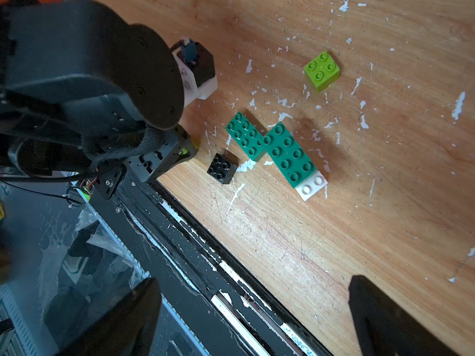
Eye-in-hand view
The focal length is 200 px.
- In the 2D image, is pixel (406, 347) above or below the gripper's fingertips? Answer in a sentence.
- Pixel (406, 347) appears below the gripper's fingertips in the 2D image.
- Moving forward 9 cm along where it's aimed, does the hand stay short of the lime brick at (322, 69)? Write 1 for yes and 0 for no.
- 1
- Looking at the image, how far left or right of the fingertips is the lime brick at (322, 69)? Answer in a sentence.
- Taken left-right from the claw, the lime brick at (322, 69) is located 8.1 cm right.
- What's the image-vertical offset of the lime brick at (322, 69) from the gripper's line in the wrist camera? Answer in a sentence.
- In tool coordinates, the vertical delta from the gripper's pointing axis to the lime brick at (322, 69) is 8.5 cm up.
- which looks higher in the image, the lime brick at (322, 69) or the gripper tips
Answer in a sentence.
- In the image, the lime brick at (322, 69) appears higher than the gripper tips.
